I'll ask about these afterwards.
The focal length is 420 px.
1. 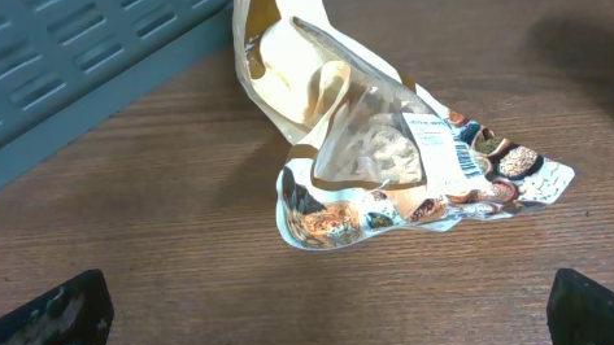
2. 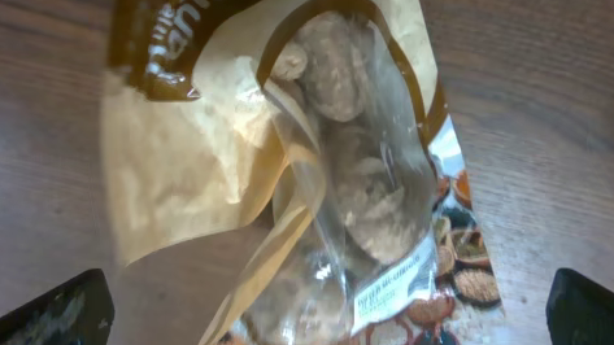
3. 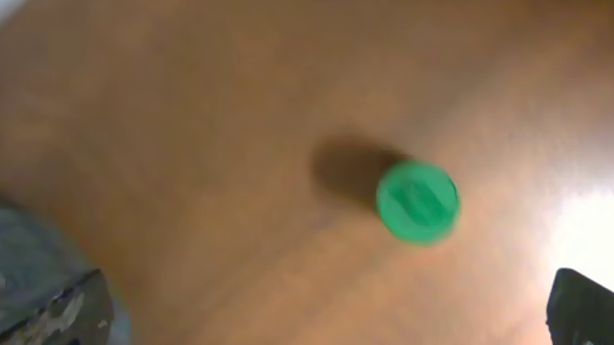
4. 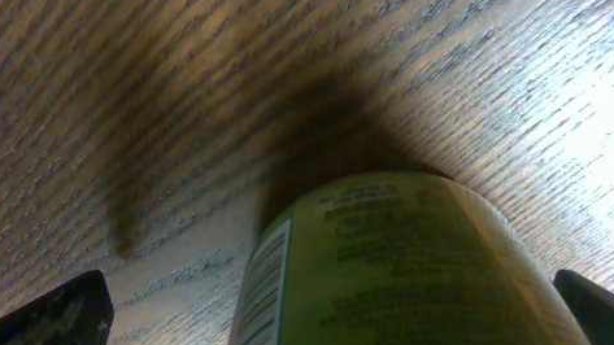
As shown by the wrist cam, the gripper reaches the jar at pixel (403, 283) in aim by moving up.
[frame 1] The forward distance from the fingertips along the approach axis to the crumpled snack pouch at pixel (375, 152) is 0.087 m.
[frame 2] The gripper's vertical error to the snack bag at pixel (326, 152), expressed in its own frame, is 0.011 m up.
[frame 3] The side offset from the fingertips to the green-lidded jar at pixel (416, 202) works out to 0.067 m to the right.
